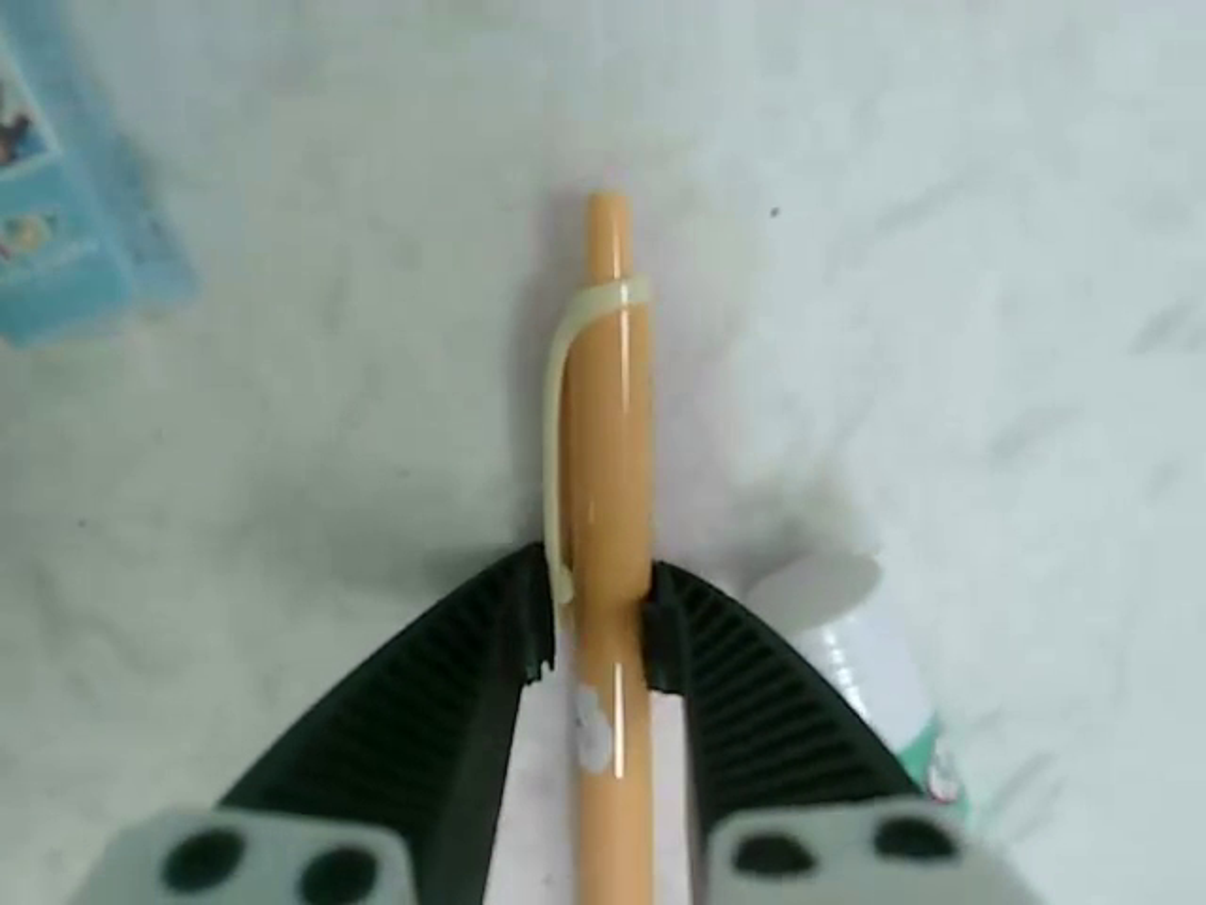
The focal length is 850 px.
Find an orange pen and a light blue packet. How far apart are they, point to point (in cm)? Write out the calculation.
Orange pen: pixel (615, 432), depth: about 12.0 cm
Light blue packet: pixel (76, 208), depth: about 9.9 cm
Gap in the image plane: about 6.7 cm
Depth gap = 12.0 - 9.9 = 2.1 cm
Straight-line distance = sqrt(gap in the image plane^2 + depth gap^2) = sqrt(6.7^2 + 2.1^2) = 7.0 cm
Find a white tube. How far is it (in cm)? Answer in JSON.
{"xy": [860, 670], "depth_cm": 12.1}
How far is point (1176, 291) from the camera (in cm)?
12.8
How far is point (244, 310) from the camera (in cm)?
11.5
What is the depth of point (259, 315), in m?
0.12
